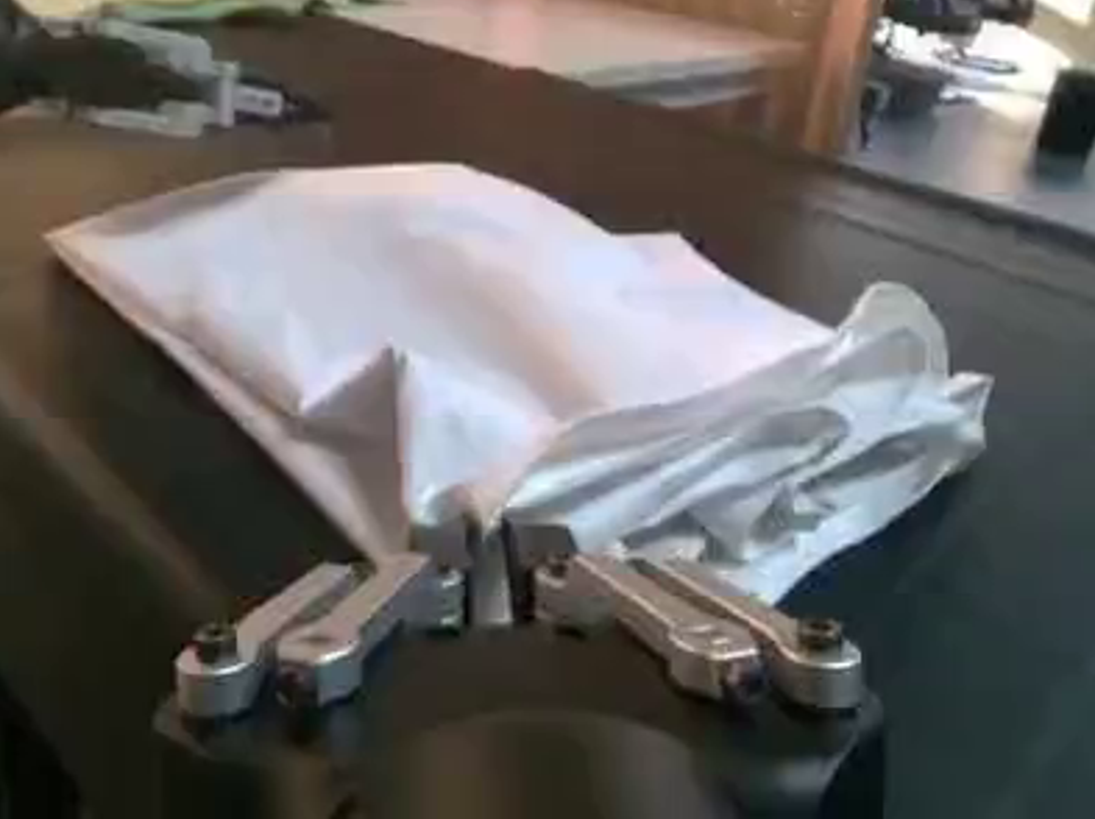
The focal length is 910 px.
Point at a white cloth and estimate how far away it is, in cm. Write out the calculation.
Location: (477, 357)
Edges: (144, 329), (980, 422)
Size in pixels = √((980 - 144)² + (422 - 329)²) = 841 px
Real size ≈ 29.0 cm
Distance = focal length · real size / size in pixels = 910 · 29.0 / 841 = 31.4 cm
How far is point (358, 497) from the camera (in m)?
0.25
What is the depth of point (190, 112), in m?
0.35
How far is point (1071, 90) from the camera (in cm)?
452.7
